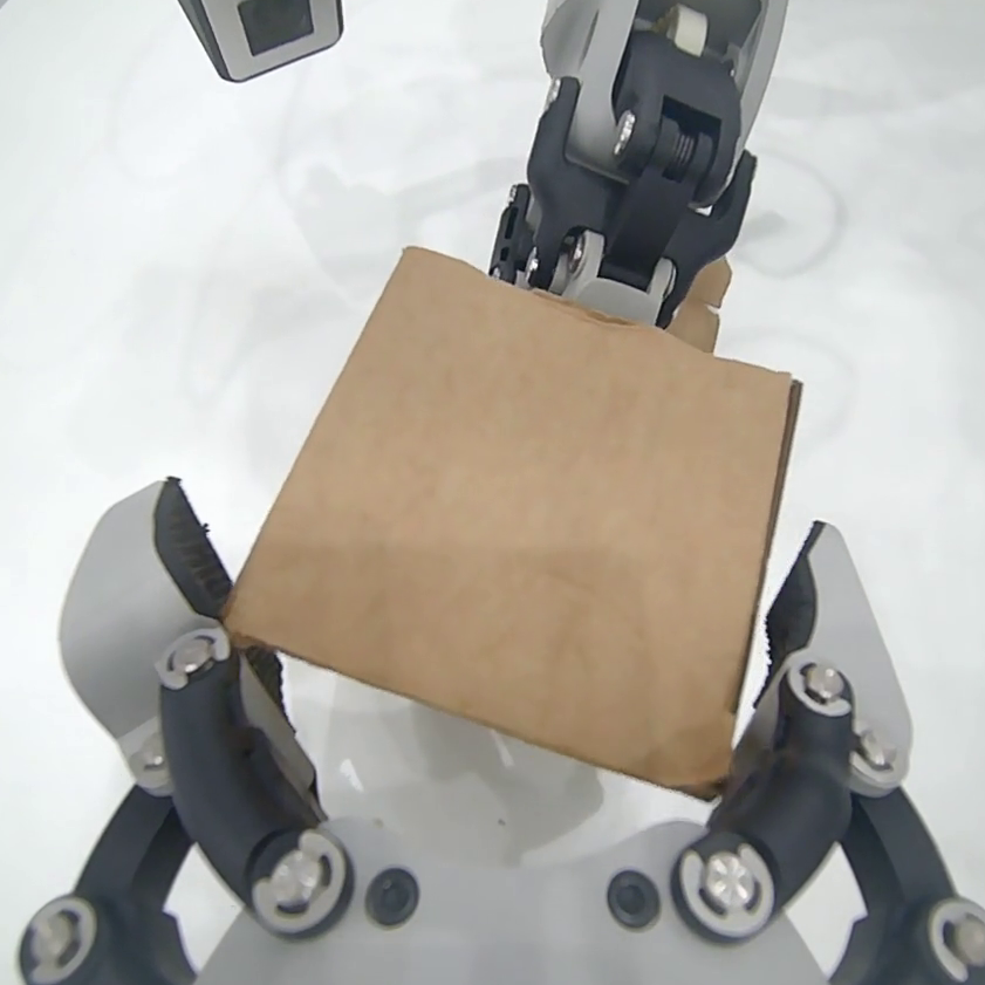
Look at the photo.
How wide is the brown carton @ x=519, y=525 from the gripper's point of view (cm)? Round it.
About 8 centimetres.
